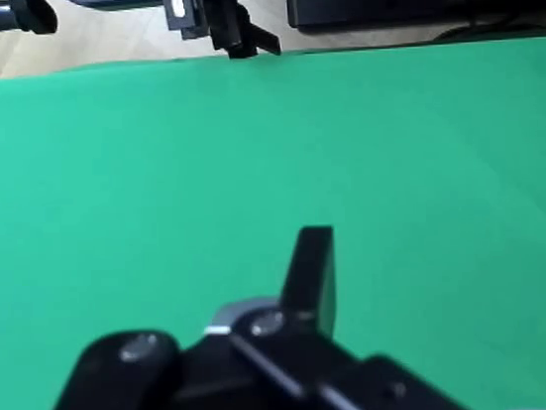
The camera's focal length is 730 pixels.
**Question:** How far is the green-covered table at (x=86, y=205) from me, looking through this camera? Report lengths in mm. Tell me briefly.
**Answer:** 549 millimeters.

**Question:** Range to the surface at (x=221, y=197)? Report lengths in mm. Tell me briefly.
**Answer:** Close to 526 millimeters.

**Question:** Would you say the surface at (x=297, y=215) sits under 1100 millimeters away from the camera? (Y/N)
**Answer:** Y

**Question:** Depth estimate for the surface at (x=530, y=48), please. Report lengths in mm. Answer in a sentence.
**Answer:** It's 467 millimeters away.

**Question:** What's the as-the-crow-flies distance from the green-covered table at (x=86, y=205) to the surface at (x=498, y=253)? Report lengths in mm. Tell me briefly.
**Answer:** Approximately 294 millimeters.

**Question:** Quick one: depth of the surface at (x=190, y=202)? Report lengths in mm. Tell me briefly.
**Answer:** 531 millimeters from the camera.

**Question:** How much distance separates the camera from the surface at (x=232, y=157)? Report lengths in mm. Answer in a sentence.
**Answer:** The camera is 521 millimeters from the surface at (x=232, y=157).

